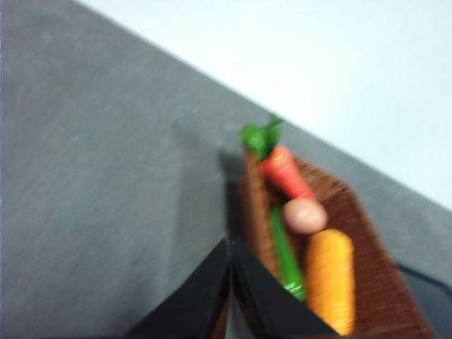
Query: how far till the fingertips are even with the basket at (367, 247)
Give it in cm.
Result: The gripper's remaining advance to be level with the basket at (367, 247) is 24.4 cm.
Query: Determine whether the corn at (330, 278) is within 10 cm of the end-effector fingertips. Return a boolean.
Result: False
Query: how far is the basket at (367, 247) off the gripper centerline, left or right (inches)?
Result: The TCP must translate sideways to align with the basket at (367, 247), by 6.8 in to the right.
